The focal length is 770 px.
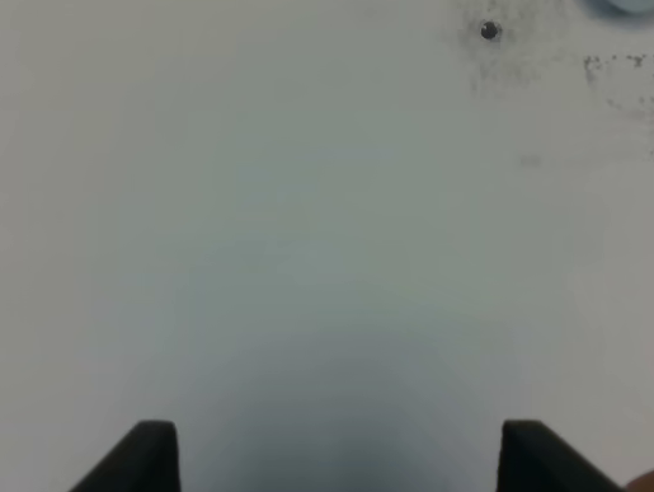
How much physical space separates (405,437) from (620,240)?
0.471ft

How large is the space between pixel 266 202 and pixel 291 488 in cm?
13.6

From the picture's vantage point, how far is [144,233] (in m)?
0.374

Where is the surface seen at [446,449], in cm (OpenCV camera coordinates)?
(5.3, 9.0, 34.1)

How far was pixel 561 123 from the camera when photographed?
15.73 inches

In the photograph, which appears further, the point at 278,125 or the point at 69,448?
the point at 278,125

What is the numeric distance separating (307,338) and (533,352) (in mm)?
105

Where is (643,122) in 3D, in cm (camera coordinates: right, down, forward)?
(16.2, -6.3, 40.1)

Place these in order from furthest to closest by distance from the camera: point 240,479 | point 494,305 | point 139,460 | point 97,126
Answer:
point 97,126, point 494,305, point 240,479, point 139,460

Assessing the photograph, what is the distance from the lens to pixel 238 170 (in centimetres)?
38.7

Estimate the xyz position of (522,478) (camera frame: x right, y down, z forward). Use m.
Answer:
(0.027, 0.033, 0.108)

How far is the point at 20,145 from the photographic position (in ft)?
1.277

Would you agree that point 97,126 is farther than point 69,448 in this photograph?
Yes

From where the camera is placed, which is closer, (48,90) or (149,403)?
(149,403)

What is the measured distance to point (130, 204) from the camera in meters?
0.379

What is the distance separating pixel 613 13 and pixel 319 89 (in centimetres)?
16.6

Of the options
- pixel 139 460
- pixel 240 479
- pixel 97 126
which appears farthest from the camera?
pixel 97 126

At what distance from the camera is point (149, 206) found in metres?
0.379

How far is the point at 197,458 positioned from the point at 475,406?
126 mm

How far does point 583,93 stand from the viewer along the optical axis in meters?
0.406

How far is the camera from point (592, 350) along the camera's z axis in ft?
1.178

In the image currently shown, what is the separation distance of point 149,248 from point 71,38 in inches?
4.99

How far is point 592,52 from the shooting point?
41.4 cm
